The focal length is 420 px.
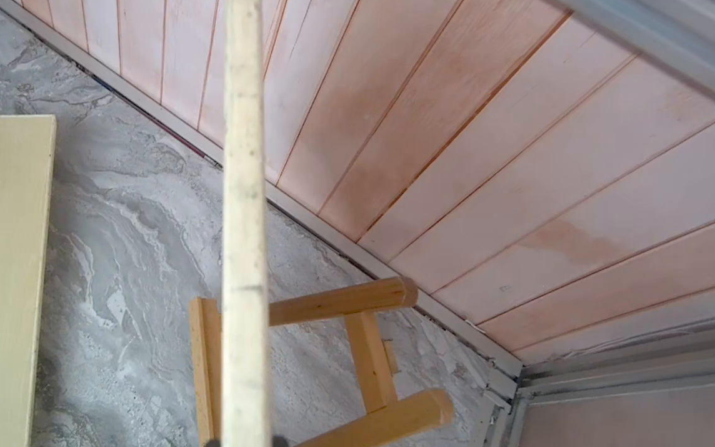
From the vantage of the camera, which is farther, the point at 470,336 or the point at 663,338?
the point at 470,336

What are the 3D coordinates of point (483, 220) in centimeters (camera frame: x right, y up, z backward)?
(12.6, 0.2, -49.8)

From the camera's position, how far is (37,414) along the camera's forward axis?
1.169ft

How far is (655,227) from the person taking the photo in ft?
1.417

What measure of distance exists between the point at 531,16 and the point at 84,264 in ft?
1.582

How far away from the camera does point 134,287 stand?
17.45 inches

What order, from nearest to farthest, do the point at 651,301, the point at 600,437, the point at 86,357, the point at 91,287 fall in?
the point at 86,357 → the point at 91,287 → the point at 651,301 → the point at 600,437

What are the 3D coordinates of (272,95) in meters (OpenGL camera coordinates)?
(-0.103, 0.141, -0.489)

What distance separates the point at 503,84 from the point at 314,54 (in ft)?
0.573

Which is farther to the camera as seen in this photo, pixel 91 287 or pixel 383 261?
pixel 383 261

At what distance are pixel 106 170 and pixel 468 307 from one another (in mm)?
504

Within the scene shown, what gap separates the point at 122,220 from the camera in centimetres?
46.9

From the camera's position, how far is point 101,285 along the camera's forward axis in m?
0.429

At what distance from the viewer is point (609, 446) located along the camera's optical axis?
51.6 centimetres

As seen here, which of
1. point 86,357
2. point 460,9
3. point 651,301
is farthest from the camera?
point 651,301

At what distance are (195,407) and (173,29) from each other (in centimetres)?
41.6

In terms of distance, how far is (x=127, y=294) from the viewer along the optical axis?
43.8 cm

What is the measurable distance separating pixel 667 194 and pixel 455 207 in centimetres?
16.5

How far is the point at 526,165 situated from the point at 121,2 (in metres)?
0.495

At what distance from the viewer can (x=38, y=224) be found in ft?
1.256

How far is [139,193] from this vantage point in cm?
49.2

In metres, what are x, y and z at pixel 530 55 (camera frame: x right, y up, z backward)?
(0.126, 0.120, -0.366)

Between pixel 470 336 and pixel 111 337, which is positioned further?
pixel 470 336
